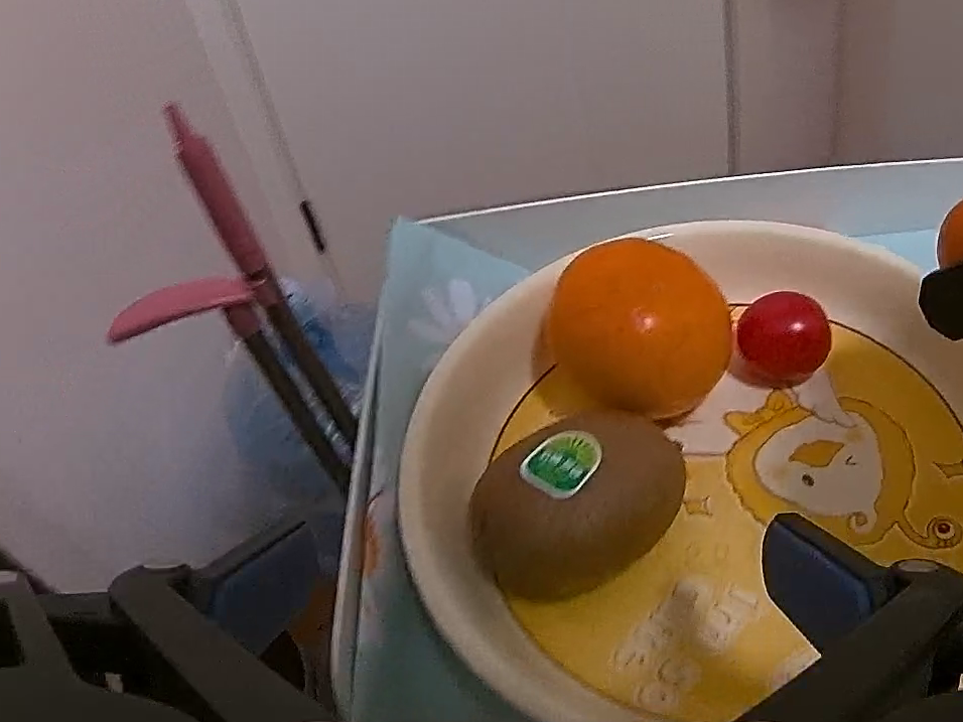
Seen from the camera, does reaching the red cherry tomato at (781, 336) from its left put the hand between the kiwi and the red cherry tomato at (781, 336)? Yes
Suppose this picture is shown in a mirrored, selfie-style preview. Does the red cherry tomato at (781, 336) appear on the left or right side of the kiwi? Left
